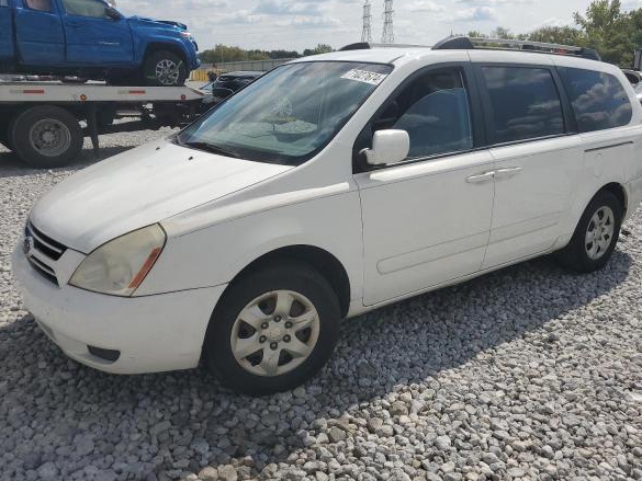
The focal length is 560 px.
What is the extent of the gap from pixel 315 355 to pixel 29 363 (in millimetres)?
1653

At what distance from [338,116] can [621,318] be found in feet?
8.35

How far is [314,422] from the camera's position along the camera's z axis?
9.18 ft

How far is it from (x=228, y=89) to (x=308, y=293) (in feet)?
45.5

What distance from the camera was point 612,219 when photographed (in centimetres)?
469

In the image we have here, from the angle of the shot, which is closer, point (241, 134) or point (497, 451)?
point (497, 451)

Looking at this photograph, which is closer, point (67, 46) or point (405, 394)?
point (405, 394)

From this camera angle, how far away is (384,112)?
3.17 m

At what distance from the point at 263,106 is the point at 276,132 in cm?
39

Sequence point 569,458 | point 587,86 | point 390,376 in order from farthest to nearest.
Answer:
point 587,86 → point 390,376 → point 569,458

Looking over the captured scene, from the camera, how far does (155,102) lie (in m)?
10.5

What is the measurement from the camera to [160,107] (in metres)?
10.6

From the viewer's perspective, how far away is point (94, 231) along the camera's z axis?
8.54ft

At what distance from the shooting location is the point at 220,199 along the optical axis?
2.67 m

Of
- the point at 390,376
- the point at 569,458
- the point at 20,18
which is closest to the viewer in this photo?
the point at 569,458

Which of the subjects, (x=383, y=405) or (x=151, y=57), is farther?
(x=151, y=57)

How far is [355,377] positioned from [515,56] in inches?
99.9

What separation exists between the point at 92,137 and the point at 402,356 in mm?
8254

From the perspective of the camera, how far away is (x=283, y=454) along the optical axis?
2.59 meters

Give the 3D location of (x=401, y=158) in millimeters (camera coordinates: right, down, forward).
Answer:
(434, -446, 3035)

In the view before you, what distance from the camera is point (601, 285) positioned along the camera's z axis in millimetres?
4528

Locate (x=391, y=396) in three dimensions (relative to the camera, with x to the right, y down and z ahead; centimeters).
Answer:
(38, 84, 302)

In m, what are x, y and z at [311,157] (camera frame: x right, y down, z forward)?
(-0.05, -0.44, 2.95)
